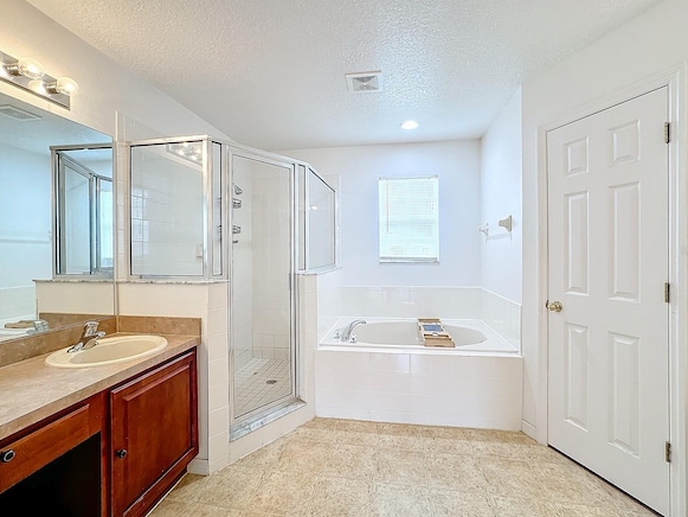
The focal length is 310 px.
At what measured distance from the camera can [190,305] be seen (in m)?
1.85

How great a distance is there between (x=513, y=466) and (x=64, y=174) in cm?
298

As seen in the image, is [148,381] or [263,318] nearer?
[148,381]

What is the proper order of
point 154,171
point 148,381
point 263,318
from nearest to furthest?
point 148,381 < point 154,171 < point 263,318

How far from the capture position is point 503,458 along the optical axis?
77.3 inches

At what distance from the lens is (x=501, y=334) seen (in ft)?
8.75

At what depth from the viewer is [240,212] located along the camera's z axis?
7.79 feet

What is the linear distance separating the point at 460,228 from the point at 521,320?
1341 mm

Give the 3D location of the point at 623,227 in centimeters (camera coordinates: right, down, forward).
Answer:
(148, -17, 164)

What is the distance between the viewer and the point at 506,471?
6.06ft

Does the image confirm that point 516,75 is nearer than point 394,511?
No

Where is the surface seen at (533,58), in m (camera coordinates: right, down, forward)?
(1.16, -1.22, 1.87)

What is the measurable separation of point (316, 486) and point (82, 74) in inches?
103

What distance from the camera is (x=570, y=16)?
1.51 meters

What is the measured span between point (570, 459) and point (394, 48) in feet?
8.73

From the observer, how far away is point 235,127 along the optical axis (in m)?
2.93

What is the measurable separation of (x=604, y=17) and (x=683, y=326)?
154cm

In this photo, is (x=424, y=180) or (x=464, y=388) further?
(x=424, y=180)

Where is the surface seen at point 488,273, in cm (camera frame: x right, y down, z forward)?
(142, 14, 306)

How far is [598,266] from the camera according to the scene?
1.76 m

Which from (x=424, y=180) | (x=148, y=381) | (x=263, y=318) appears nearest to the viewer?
(x=148, y=381)

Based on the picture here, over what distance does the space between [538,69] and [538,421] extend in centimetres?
231

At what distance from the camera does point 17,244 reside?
1437 millimetres
